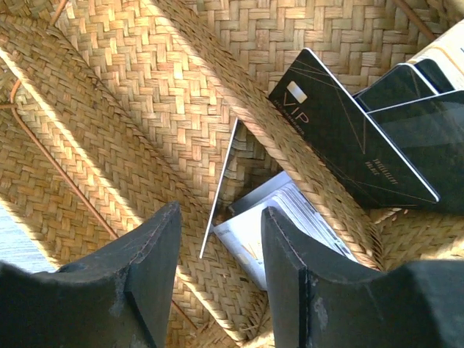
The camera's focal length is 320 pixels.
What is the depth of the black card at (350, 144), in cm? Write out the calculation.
Actual size ≈ 8.4 cm
Opposite edges: (287, 71), (403, 205)
Size in the image = √((403 - 287)² + (205 - 71)²) = 177 px
Distance from the camera = focal length · actual size / size in the image = 320 · 8.4 / 177 = 15.2 cm
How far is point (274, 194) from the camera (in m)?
0.15
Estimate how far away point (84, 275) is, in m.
0.07
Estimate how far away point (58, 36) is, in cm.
22.4
